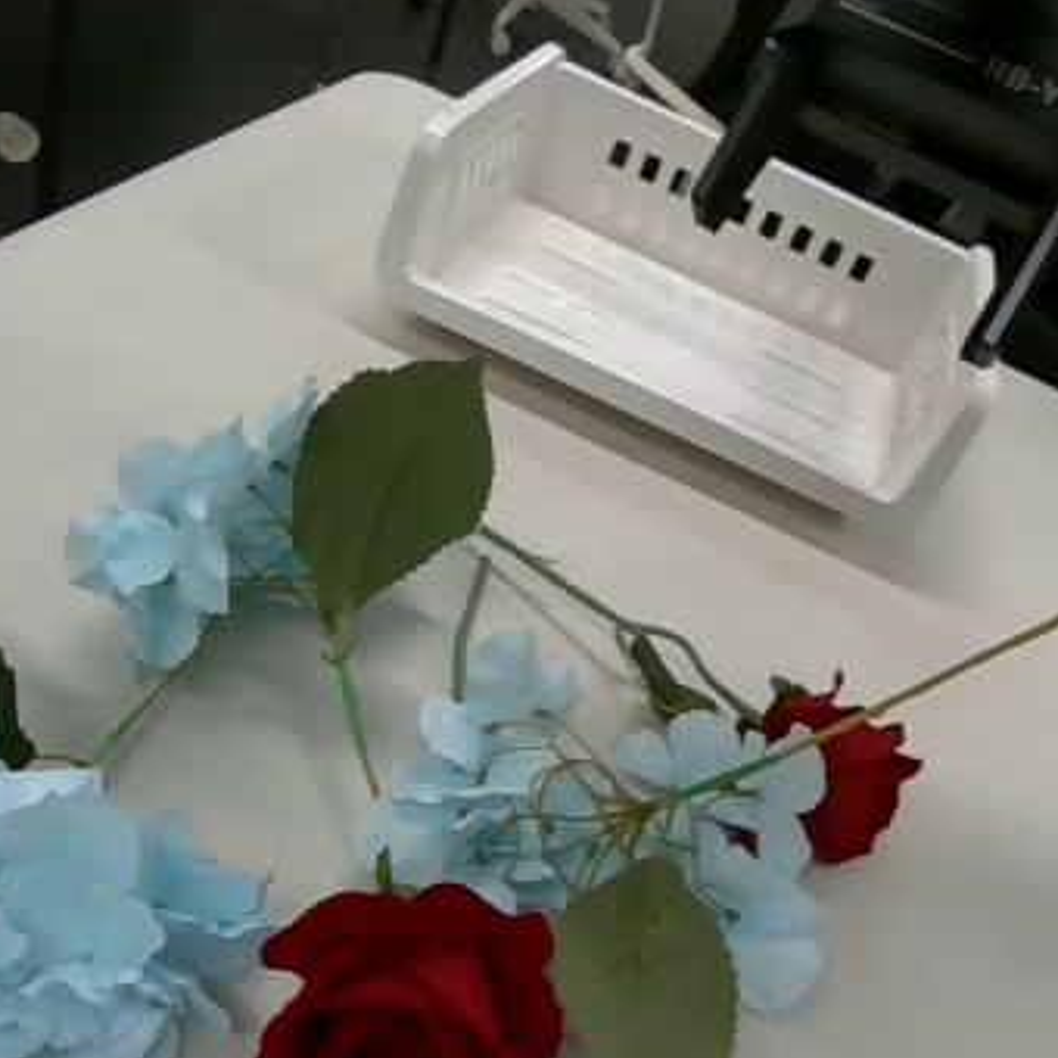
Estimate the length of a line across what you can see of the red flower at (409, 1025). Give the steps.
Real span: about 8.7 cm
Edge pixels: (274, 1017), (560, 1034)
Apparent span = sqrt((560 - 274)^2 + (1034 - 1017)^2) = 287 px
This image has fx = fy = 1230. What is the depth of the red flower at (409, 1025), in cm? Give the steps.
Distance = focal length * real span / apparent span = 1230 * 8.7 / 287 = 37.3 cm
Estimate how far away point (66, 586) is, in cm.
50.4
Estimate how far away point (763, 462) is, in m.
0.729
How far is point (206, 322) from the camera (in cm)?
68.3
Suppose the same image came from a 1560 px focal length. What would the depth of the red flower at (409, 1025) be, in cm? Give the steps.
Distance = focal length * real span / apparent span = 1560 * 8.7 / 287 = 47.3 cm
